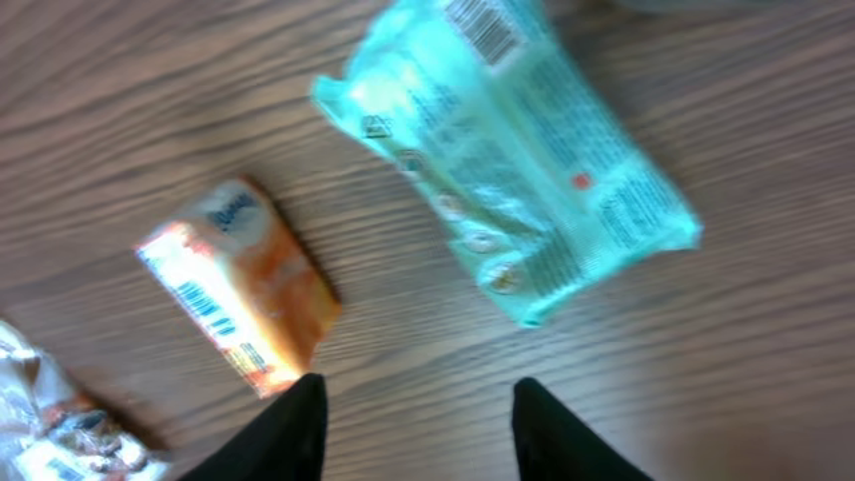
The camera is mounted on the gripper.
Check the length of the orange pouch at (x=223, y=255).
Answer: 7.1 centimetres
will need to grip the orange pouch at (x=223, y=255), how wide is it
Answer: 5.0 centimetres
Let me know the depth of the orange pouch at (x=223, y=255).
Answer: 14.9 centimetres
